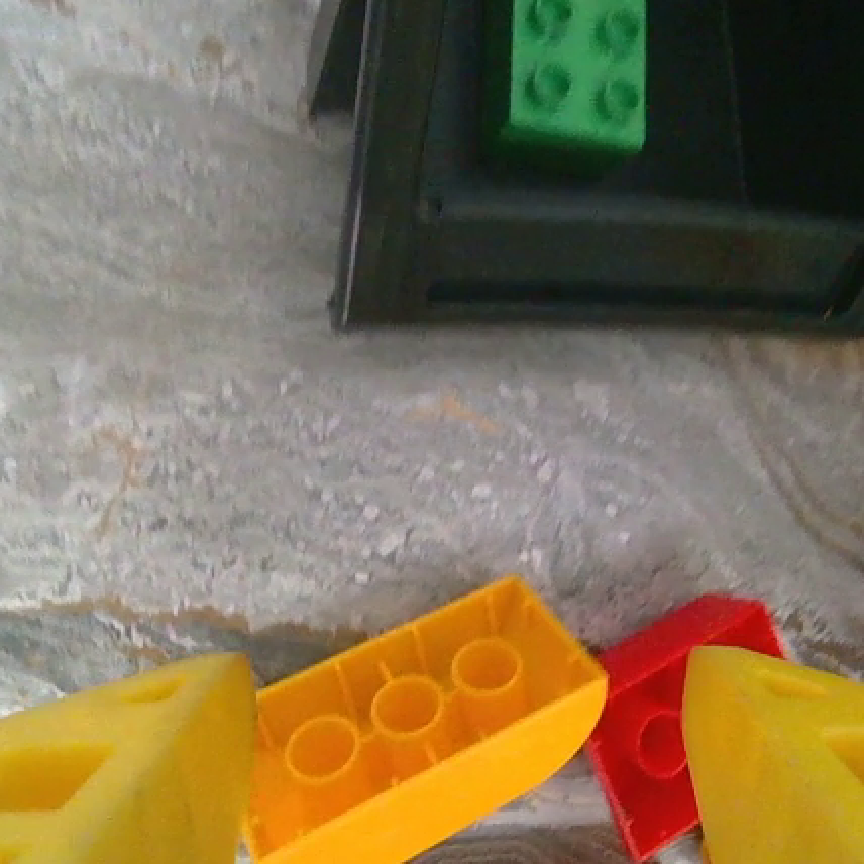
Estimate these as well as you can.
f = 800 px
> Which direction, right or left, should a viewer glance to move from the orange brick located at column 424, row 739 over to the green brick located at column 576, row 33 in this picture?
right
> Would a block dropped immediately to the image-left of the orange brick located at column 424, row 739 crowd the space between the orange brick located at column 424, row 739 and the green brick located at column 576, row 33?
no
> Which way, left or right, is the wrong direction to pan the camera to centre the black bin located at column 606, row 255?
left
